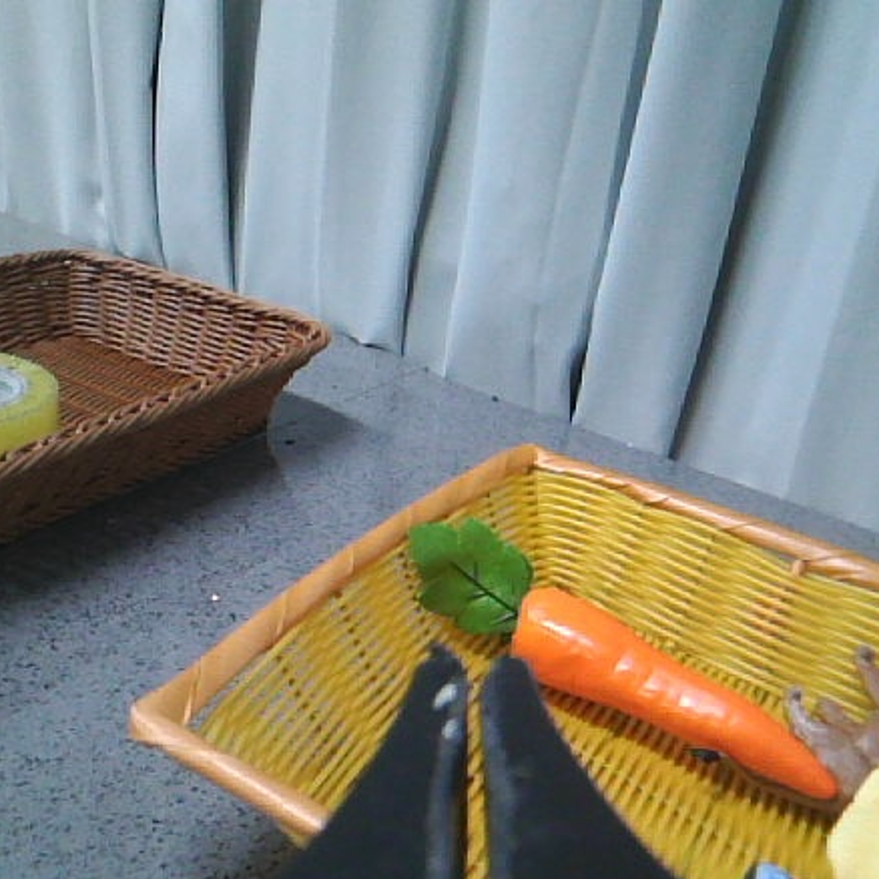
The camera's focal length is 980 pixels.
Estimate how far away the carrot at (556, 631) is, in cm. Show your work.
True size: about 19.0 cm
Endpoints: (410, 537), (819, 800)
Size in pixels = sqrt((819 - 410)^2 + (800 - 537)^2) = 486 px
Distance from the camera = focal length * true size / size in pixels = 980 * 19.0 / 486 = 38.3 cm
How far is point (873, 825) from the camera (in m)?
0.345
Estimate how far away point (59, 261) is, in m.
0.694
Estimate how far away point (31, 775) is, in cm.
35.2
